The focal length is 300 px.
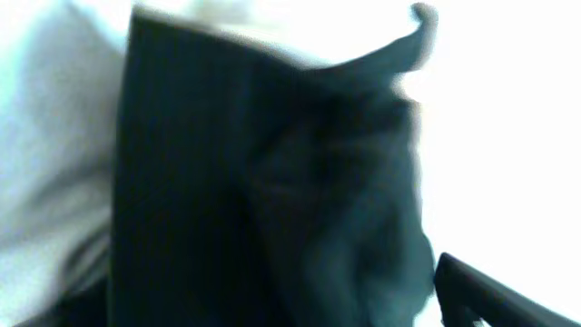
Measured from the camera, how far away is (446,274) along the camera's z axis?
0.086 m

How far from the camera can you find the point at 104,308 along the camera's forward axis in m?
0.065
